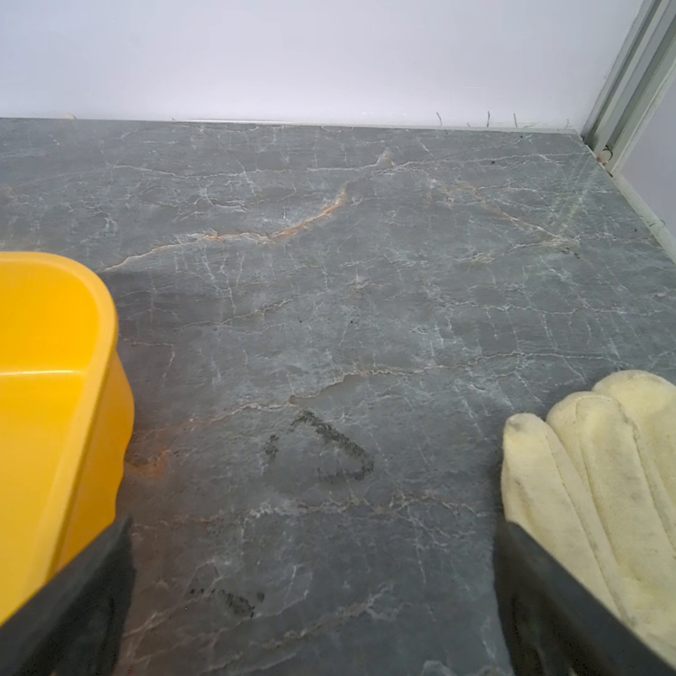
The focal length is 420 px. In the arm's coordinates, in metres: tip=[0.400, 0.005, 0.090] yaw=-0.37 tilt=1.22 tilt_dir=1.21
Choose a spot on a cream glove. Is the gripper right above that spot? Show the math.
Cream glove: at (675, 498)
Going straight down, the gripper lands at: (310, 613)
Error right in the picture ≈ 0.147 m
Error up in the picture ≈ 0.034 m
Picture right, in the arm's axes = (cos(yaw), sin(yaw)) = (cos(-0.37), sin(-0.37)) = (0.932, -0.362)
Picture up, in the arm's axes = (-sin(yaw), cos(yaw)) = (0.362, 0.932)
Move = error right × picture right + error up × picture up = 0.147 × (0.932, -0.362) + 0.034 × (0.362, 0.932) = (0.149, -0.022) m
Target = tip + move = (0.400, 0.005) + (0.149, -0.022) = (0.549, -0.017) m
Length of the move = √(0.149² + (-0.022)²) = 0.151 m
Lined up (within 0.02 m)? 0.151 ≥ 0.02, so no
